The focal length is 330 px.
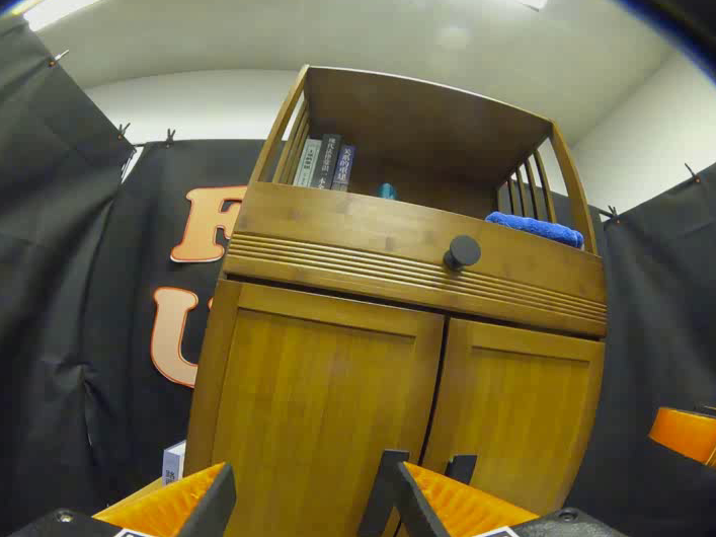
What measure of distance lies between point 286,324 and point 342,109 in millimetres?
664

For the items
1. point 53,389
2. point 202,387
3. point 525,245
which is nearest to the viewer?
point 202,387

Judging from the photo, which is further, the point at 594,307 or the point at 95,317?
the point at 95,317

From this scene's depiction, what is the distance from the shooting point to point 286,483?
11.28 inches

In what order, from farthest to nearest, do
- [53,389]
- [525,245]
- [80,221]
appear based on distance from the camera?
1. [80,221]
2. [53,389]
3. [525,245]

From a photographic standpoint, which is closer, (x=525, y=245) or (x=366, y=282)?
(x=366, y=282)

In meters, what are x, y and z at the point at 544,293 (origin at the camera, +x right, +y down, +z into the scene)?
(0.260, 0.030, 0.397)

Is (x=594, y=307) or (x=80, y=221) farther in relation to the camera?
(x=80, y=221)

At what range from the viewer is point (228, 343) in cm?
33.4

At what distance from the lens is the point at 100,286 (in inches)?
32.12

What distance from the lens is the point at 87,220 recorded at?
80.5cm

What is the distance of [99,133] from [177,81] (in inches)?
65.54

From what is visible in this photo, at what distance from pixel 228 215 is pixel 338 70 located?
592mm

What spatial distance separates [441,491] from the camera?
102 millimetres

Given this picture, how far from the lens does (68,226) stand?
0.71 meters

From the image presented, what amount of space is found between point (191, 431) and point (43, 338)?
758mm

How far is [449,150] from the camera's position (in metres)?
0.82

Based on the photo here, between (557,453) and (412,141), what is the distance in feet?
2.76

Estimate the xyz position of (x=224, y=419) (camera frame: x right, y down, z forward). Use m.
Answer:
(-0.148, 0.191, 0.303)

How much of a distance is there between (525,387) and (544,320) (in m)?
0.10

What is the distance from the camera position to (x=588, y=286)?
41.1 centimetres

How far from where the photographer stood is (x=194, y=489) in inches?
3.52

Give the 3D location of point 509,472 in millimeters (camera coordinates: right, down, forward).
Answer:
(216, 292, 315)
